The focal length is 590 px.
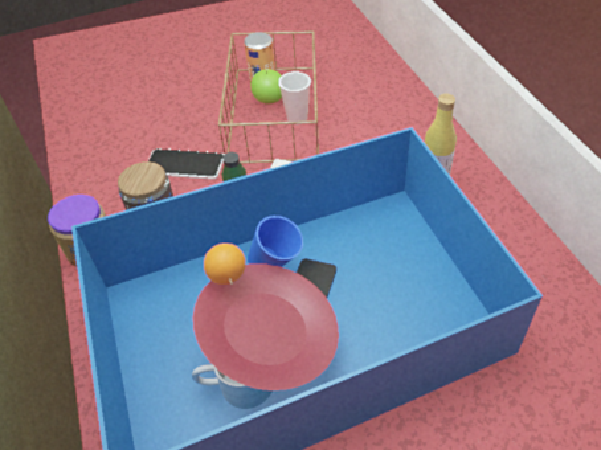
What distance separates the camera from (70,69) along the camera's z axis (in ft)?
4.992

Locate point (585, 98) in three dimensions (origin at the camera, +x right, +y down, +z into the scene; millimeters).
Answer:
(1264, -556, 2448)

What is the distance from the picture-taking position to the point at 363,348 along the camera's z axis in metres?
0.972

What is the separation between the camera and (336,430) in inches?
34.68

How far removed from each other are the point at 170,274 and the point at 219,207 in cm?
16.2

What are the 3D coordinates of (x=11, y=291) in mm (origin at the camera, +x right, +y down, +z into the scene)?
(-591, 134, 1291)

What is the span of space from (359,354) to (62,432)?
75.7cm

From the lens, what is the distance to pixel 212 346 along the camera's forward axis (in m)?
0.862

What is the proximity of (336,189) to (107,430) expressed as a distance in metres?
0.558

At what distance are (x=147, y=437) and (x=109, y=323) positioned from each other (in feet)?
0.642

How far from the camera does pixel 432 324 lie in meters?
0.991

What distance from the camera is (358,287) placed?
41.23 inches

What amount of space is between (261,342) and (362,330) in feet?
0.613

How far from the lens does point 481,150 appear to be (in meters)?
1.257

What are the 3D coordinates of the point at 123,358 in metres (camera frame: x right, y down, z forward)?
(-0.279, 0.210, 0.993)

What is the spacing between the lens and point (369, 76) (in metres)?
1.450

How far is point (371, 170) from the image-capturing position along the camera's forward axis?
1104mm
